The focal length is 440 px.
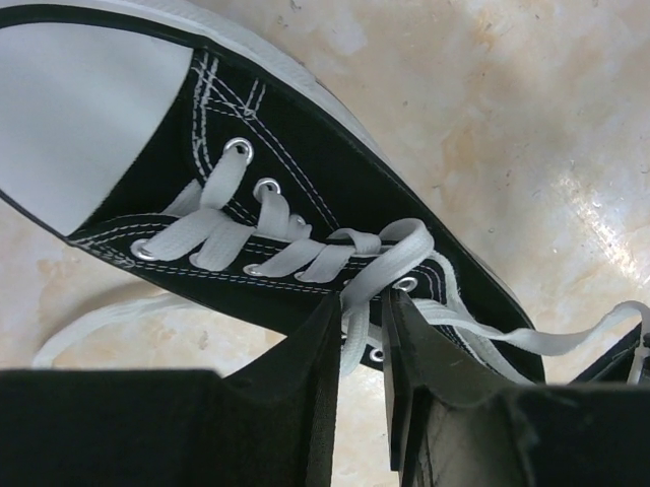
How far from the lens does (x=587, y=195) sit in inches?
8.17

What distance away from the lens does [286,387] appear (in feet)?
0.237

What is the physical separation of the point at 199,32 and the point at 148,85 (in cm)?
2.1

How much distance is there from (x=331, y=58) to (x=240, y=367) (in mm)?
145

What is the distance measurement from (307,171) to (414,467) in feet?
0.316

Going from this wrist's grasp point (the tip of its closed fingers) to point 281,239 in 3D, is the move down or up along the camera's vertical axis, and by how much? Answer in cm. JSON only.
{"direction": "up", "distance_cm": 2.0}

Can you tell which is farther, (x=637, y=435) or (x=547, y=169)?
(x=547, y=169)

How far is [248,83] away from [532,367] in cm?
16.7

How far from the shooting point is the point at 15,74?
0.382 feet

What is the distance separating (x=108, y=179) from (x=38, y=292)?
8.3 cm

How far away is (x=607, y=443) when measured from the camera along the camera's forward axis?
29 mm

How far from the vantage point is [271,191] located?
150 mm

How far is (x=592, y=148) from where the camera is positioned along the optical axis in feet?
0.644

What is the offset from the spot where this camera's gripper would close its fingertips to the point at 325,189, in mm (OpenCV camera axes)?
(-14, -38, 6)

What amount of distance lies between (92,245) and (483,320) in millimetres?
149

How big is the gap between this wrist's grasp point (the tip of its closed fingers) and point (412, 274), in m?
0.019

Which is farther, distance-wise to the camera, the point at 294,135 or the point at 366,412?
the point at 366,412

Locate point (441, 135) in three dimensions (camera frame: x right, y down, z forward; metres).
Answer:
(0.049, -0.046, 0.182)

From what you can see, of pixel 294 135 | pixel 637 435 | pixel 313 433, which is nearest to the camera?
pixel 637 435

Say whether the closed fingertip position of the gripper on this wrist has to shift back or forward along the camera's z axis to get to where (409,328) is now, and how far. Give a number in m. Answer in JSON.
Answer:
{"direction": "back", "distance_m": 0.041}

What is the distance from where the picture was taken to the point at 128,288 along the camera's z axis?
189mm

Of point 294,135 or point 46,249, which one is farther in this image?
point 46,249

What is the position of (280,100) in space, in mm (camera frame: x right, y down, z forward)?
(-13, -45, 139)

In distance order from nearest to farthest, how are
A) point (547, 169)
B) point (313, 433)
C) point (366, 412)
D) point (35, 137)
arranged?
1. point (313, 433)
2. point (35, 137)
3. point (547, 169)
4. point (366, 412)

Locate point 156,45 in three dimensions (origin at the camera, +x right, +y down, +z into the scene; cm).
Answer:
(-4.6, -5.4, 12.4)

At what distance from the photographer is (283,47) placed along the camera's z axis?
158 millimetres

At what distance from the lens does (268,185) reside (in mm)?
149
